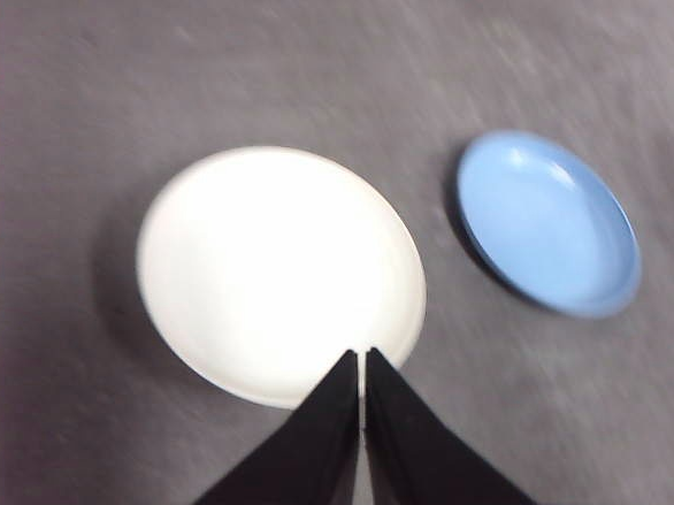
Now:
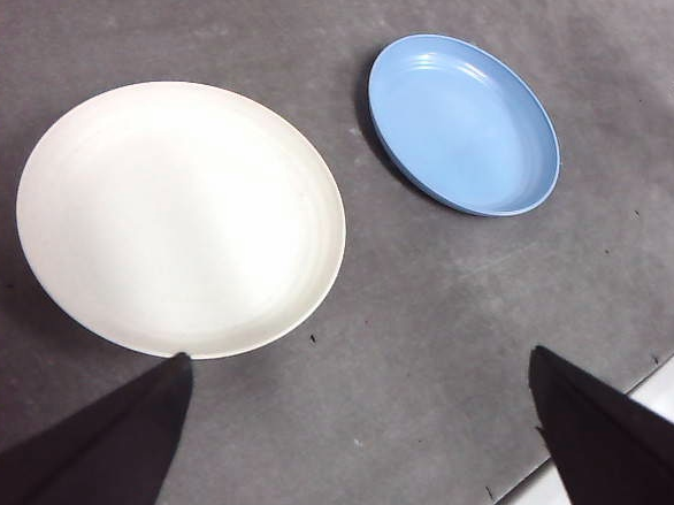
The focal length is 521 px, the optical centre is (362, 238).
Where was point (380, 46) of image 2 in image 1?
[471, 139]
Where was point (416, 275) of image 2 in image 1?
[484, 358]
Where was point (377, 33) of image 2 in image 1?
[471, 128]
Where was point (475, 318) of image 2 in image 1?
[539, 412]
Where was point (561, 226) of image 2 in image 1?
[635, 333]
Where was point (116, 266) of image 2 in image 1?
[215, 303]
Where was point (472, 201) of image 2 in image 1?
[546, 295]
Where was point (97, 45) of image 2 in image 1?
[228, 111]
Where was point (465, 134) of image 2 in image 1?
[544, 229]
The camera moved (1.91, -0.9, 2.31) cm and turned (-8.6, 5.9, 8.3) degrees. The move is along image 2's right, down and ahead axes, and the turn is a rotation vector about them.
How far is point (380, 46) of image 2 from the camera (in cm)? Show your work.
In image 1: (471, 139)
Lens distortion: small
Corrected for the turn = (471, 139) rotated by (8.6, -5.9, -8.3) degrees = (398, 46)
Shift in x = 398 - 380 = 18 px
Pixels from centre = 398 - 362 = 36 px
Depth = (focal length · move right - pixels from centre · move ahead) / shift = (521 · 1.91 - 36 · 2.31) / 18 = (995.11 - 83.16) / 18 = 911.95 / 18 = 50.7 cm
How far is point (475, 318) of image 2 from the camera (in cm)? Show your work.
In image 1: (539, 412)
Lens distortion: small
Corrected for the turn = (539, 412) rotated by (8.6, -5.9, -8.3) degrees = (492, 303)
Shift in x = 492 - 475 = 17 px
Pixels from centre = 492 - 362 = 130 px
Depth = (focal length · move right - pixels from centre · move ahead) / shift = (521 · 1.91 - 130 · 2.31) / 17 = (995.11 - 300.3) / 17 = 694.81 / 17 = 40.9 cm
